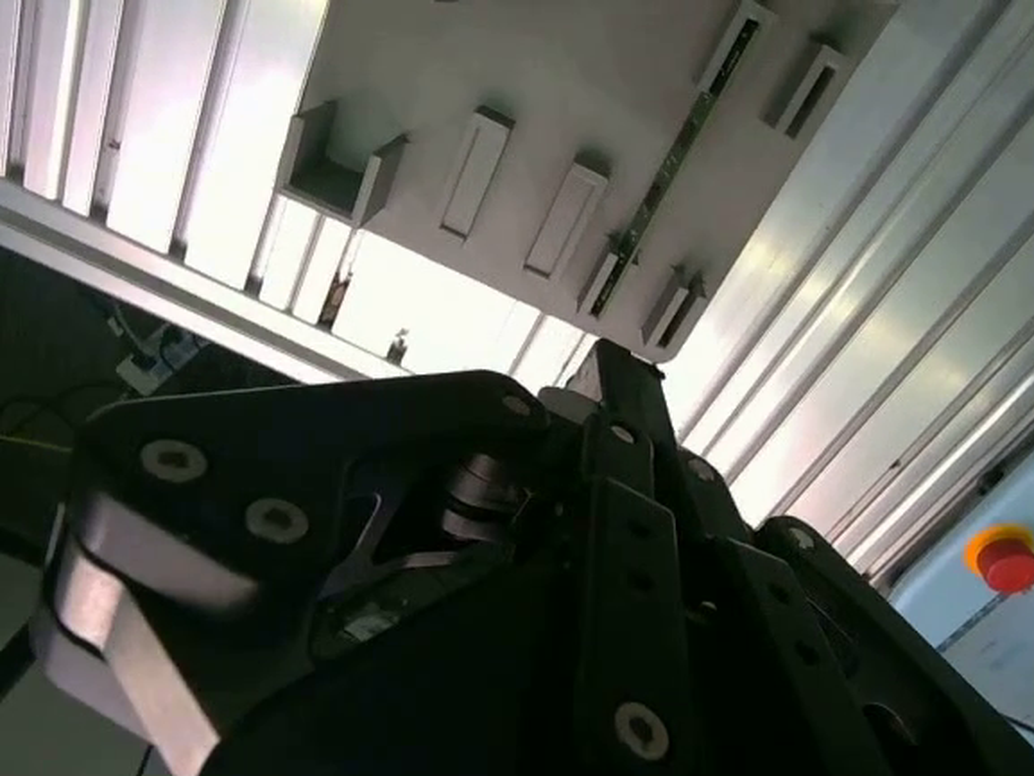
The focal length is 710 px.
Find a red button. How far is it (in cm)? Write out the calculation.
Position in the image: (1009, 565)
Endpoints: (986, 545), (1030, 588)
Apparent span = sqrt((1030 - 986)**2 + (588 - 545)**2) = 62 px
Real span ~ 3.1 cm
Distance from the camera = focal length * real span / apparent span = 710 * 3.1 / 62 = 35.5 cm
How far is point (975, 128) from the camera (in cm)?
31.0
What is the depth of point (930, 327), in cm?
35.9
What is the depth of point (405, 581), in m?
0.101
